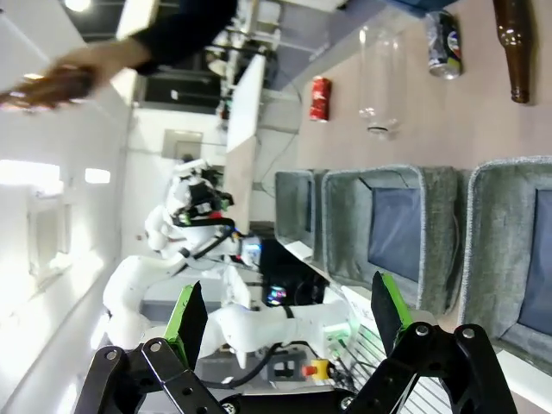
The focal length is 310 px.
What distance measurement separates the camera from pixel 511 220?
294 millimetres

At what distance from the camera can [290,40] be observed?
4012 millimetres

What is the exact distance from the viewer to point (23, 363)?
187.4cm

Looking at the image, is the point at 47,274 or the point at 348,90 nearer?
the point at 348,90

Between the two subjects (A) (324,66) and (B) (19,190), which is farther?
(A) (324,66)

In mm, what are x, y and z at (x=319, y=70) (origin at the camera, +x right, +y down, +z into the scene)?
(457, -1515, 3084)

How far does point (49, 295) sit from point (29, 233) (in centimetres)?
68.2

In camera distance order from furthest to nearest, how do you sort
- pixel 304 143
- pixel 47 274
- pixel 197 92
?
pixel 197 92, pixel 47 274, pixel 304 143

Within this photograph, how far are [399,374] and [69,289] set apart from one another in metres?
3.890

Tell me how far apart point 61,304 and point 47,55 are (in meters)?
2.692

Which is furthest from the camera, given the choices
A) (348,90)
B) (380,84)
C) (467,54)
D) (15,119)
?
(15,119)

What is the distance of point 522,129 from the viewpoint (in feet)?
1.001

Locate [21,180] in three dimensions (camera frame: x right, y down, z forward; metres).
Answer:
(-2.291, -0.295, 2.168)

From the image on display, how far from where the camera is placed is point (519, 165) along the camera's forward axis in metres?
0.229

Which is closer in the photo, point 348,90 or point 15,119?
point 348,90

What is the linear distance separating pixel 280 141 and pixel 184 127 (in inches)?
149.77

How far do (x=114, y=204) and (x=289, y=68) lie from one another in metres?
3.449

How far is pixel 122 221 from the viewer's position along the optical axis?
16.713 ft

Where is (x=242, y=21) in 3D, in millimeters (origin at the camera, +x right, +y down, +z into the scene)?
(-321, -1837, 2615)

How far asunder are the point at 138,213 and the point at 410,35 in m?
5.435

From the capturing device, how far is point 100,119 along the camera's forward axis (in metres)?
3.899

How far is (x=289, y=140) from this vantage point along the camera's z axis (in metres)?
2.179

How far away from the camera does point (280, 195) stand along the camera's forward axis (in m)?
0.949
